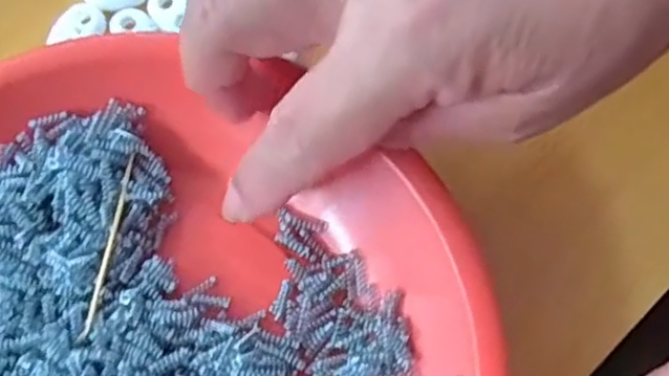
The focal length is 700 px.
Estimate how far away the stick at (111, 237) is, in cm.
20.8
